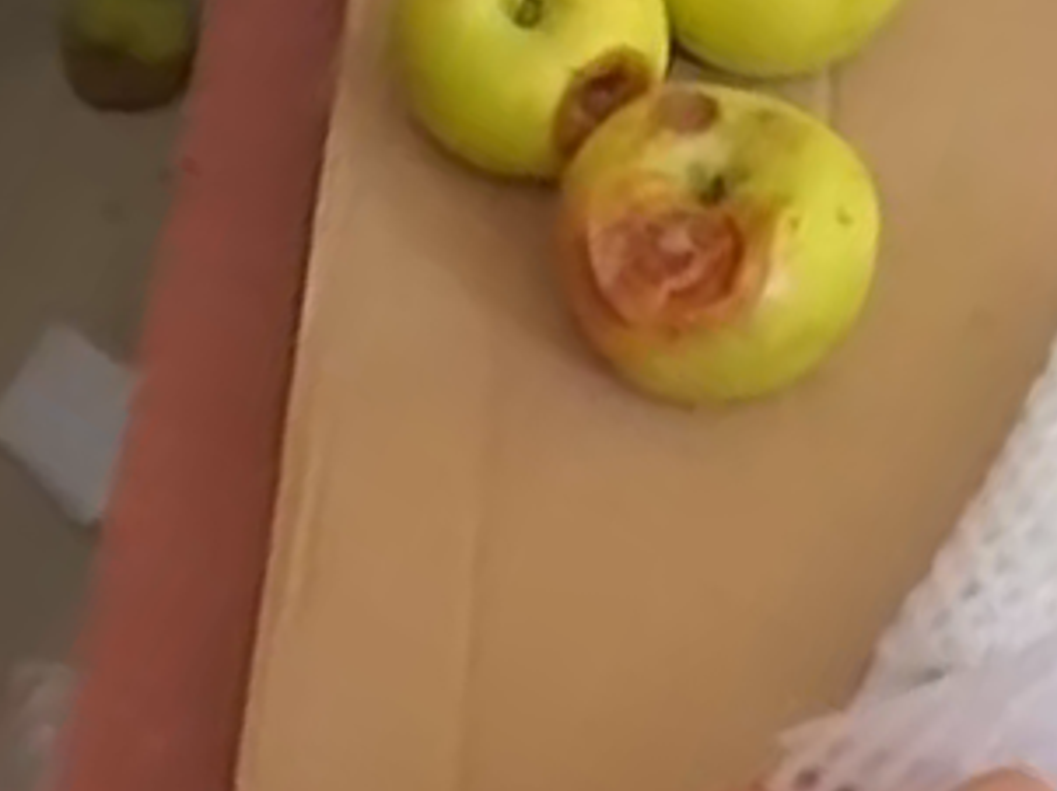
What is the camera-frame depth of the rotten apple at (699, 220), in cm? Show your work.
Edge pixels: (717, 82), (717, 407)
Real size parallel to the image plane ≈ 6.2 cm
Size in pixels = 407 - 82 = 325 px
Focal length ≈ 2210 px
Depth = focal length * real size / size in pixels = 2210 * 6.2 / 325 = 42.2 cm
